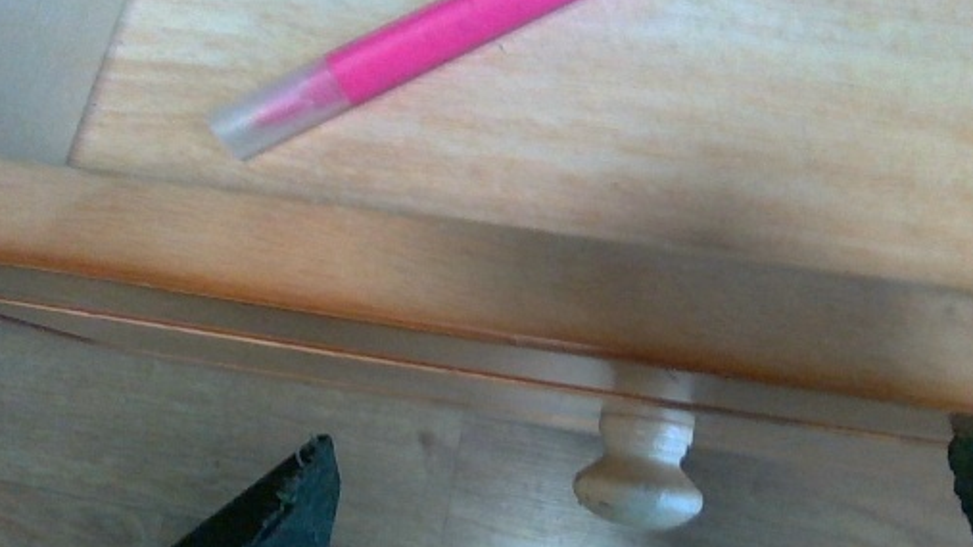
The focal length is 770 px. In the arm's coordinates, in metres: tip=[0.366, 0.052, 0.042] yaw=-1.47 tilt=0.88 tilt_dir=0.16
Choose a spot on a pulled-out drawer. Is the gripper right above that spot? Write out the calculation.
Pulled-out drawer: pixel (764, 302)
Spot straight below the gripper: (631, 485)
Error right in the image ~ 0.016 m
Error up in the image ~ 0.015 m
Image right, in the arm's axes = (cos(yaw), sin(yaw)) = (cos(-1.47), sin(-1.47)) = (0.101, -0.995)
Image up, in the arm's axes = (-sin(yaw), cos(yaw)) = (0.995, 0.101)
Move = error right * image right + error up * image up = 0.016 * (0.101, -0.995) + 0.015 * (0.995, 0.101) = (0.017, -0.014) m
New position = tip + move = (0.366, 0.052) + (0.017, -0.014) = (0.383, 0.038) m
Length of the move = sqrt(0.017**2 + (-0.014)**2) = 0.022 m
Lined up (within 0.02 m)? 0.022 >= 0.02, so no
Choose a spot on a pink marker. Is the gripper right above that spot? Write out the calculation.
Pink marker: pixel (448, 27)
Spot straight below the gripper: (631, 485)
Error right in the image ~ -0.047 m
Error up in the image ~ 0.120 m
Image right, in the arm's axes = (cos(yaw), sin(yaw)) = (cos(-1.47), sin(-1.47)) = (0.101, -0.995)
Image up, in the arm's axes = (-sin(yaw), cos(yaw)) = (0.995, 0.101)
Move = error right * image right + error up * image up = -0.047 * (0.101, -0.995) + 0.120 * (0.995, 0.101) = (0.115, 0.059) m
New position = tip + move = (0.366, 0.052) + (0.115, 0.059) = (0.481, 0.111) m
Length of the move = sqrt(0.115**2 + 0.059**2) = 0.129 m
Lined up (within 0.02 m)? 0.129 >= 0.02, so no
